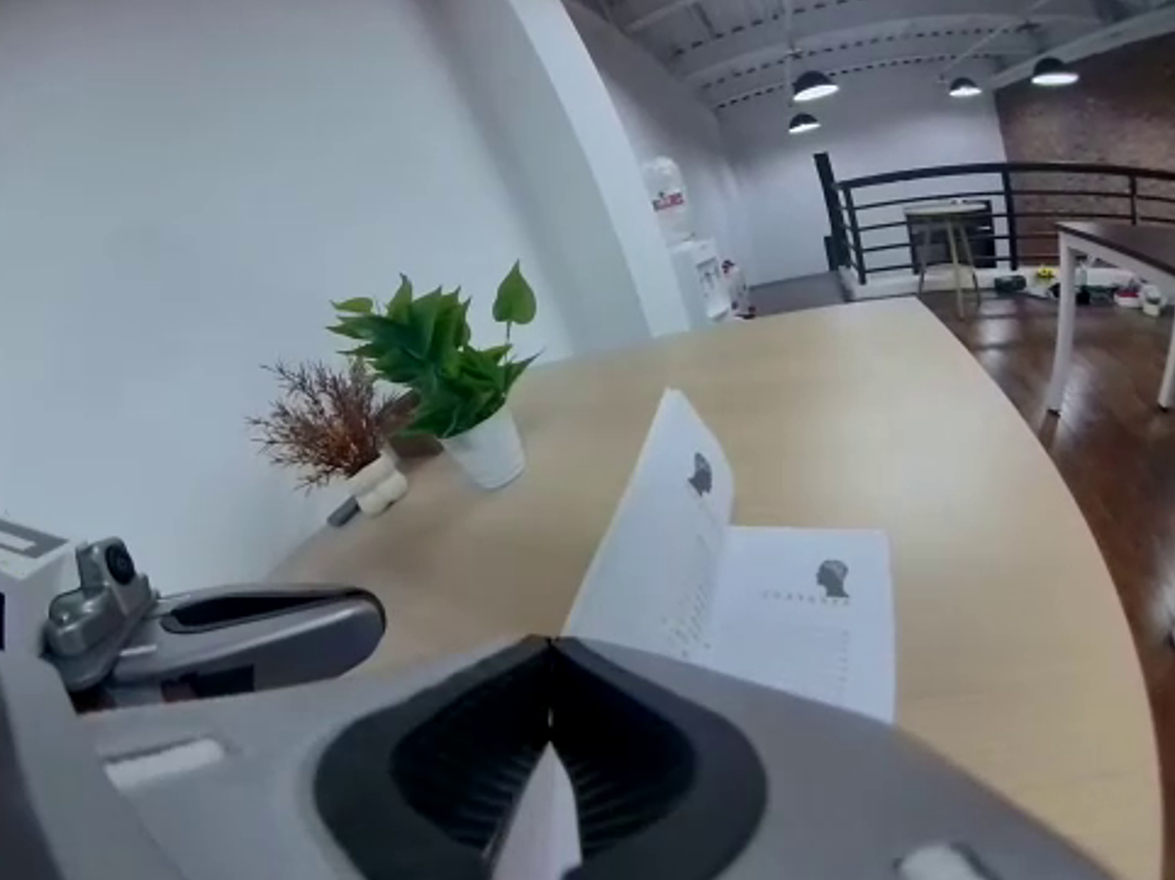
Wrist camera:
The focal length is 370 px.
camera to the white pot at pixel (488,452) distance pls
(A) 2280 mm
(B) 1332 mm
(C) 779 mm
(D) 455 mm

D

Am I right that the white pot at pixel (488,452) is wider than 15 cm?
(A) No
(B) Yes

A

